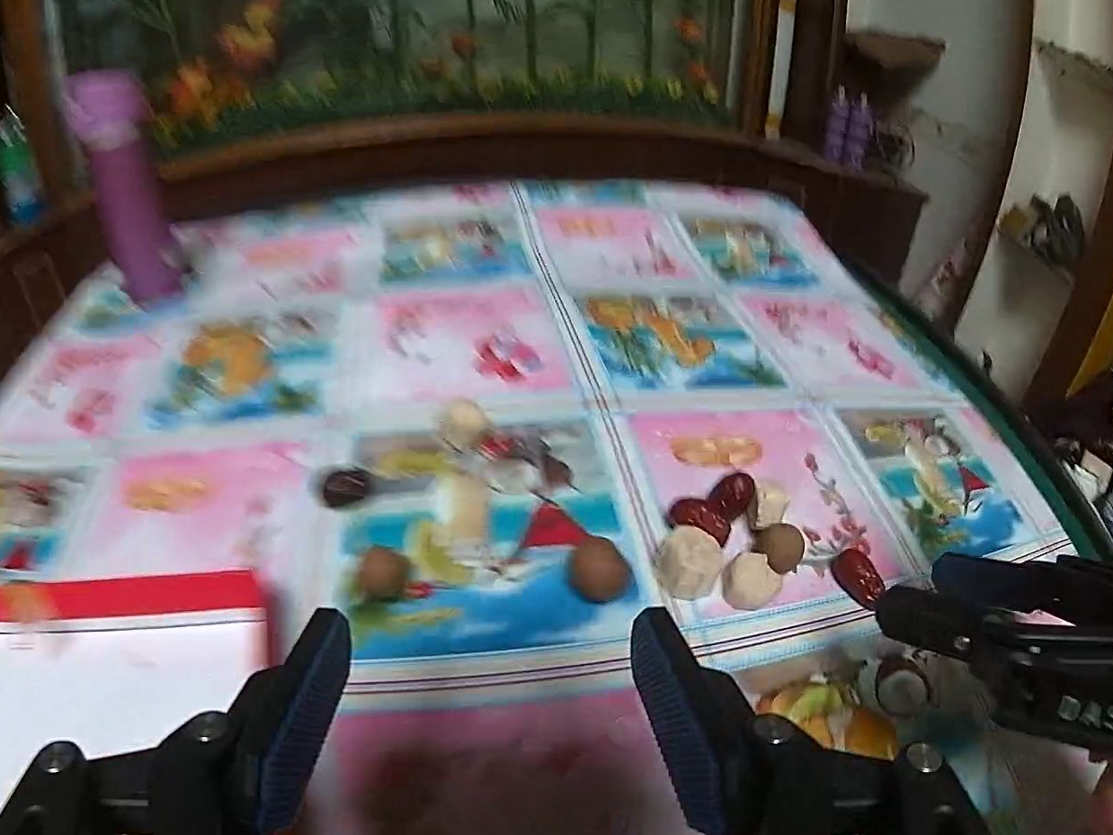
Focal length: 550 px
Q: Suppose a leash fixed at the camera lets a toy go as far as the dark wrinkled fruit located at (685, 510) at most. Could the toy get to the purple bottle located at (860, 121)?
A: no
Q: If the image is read out row by row starting from the top, is the purple bottle located at (860, 121) reached before the round brown fruit located at (601, 576)?
A: yes
Q: After a horizontal flip of the image, would the purple bottle located at (860, 121) sit on the right side of the dark wrinkled fruit located at (685, 510)?
A: no
Q: Packing a shelf left to right in the order shown in the photo, does the dark wrinkled fruit located at (685, 510) go in before or after the purple bottle located at (860, 121)?
A: before
Q: Would the round brown fruit located at (601, 576) need a longer hook than the purple bottle located at (860, 121) to pull it in to the camera?
A: no
